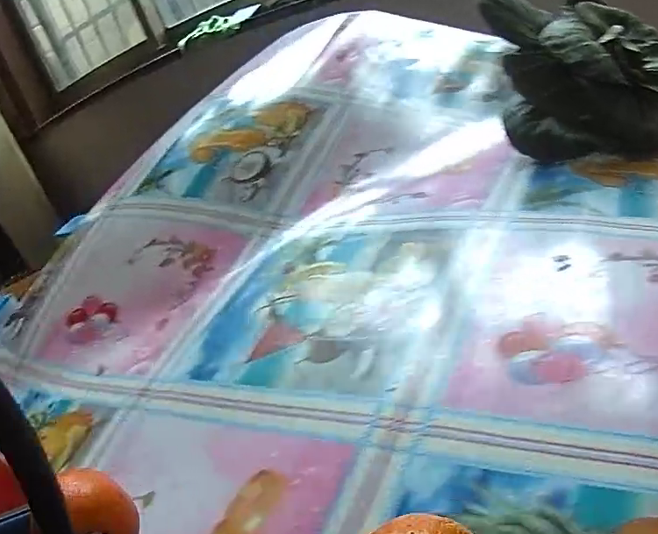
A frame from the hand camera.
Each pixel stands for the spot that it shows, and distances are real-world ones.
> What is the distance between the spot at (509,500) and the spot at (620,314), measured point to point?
roughly 9.8 cm
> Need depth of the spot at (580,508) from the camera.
roughly 13.9 cm
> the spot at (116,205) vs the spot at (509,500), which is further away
the spot at (116,205)
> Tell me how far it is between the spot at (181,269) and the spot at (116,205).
roughly 11.5 cm
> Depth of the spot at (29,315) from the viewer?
roughly 37.8 cm
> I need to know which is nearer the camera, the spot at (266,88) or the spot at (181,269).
the spot at (181,269)
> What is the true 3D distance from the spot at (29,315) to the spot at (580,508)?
roughly 39.4 cm
